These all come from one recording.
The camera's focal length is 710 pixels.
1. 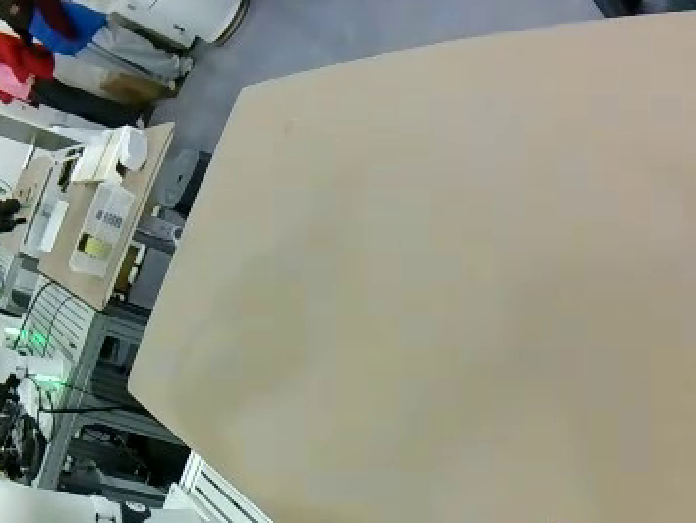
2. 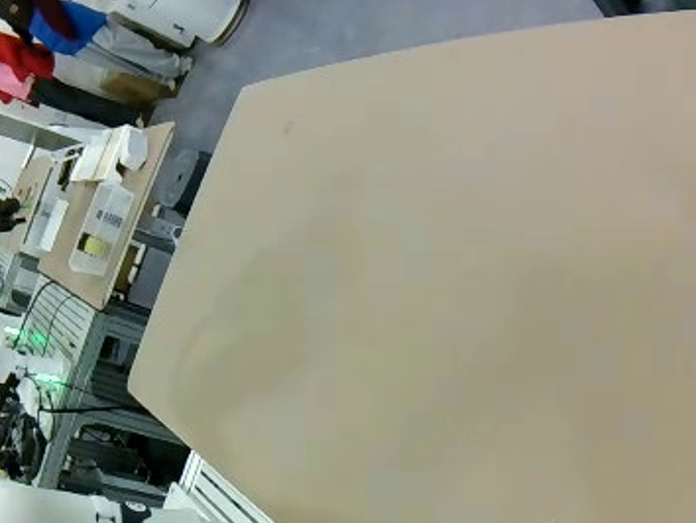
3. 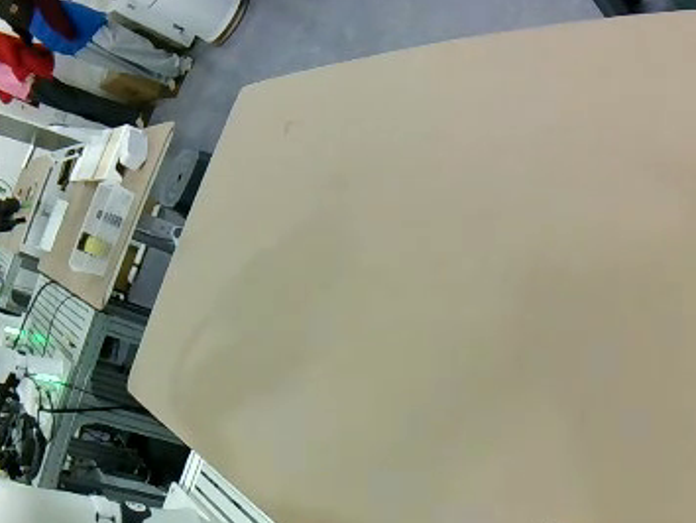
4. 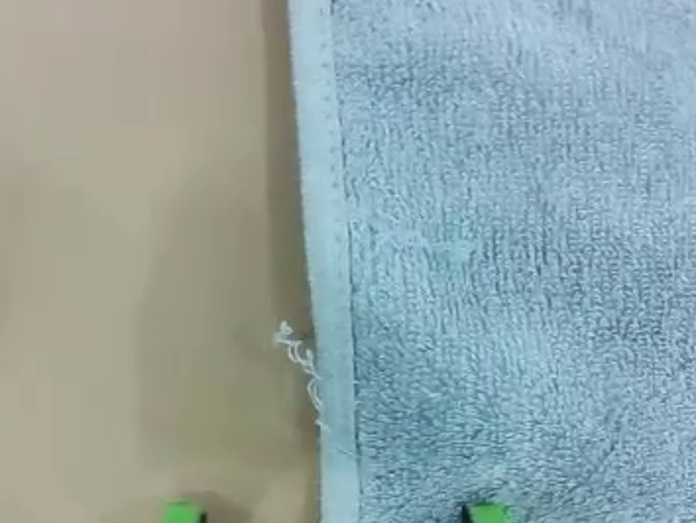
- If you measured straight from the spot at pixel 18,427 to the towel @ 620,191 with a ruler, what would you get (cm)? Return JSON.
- {"estimate_cm": 13.7}
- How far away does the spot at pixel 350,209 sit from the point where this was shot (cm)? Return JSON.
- {"estimate_cm": 13.6}
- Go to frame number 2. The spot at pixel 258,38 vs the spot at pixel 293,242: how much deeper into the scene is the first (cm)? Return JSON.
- {"estimate_cm": 295.8}
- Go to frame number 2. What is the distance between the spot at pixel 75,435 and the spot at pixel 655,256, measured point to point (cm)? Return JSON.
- {"estimate_cm": 207.1}
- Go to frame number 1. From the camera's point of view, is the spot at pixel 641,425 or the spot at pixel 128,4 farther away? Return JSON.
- {"estimate": "spot at pixel 128,4"}
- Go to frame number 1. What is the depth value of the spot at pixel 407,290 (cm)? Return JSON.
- {"estimate_cm": 72.8}
